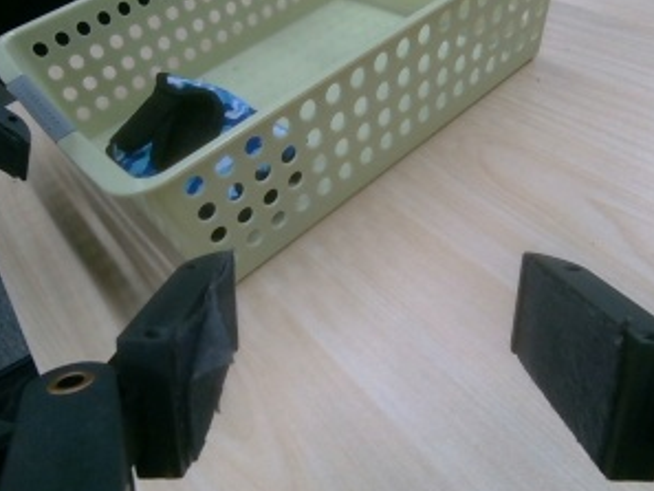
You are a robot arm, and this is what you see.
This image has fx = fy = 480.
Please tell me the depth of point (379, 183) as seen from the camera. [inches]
approx. 10.7 inches
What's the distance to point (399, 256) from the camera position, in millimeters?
approx. 237 millimeters
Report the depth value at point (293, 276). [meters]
approx. 0.241 meters
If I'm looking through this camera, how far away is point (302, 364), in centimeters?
approx. 21.0 centimeters
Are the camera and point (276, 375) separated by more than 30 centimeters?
no
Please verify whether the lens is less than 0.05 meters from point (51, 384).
no
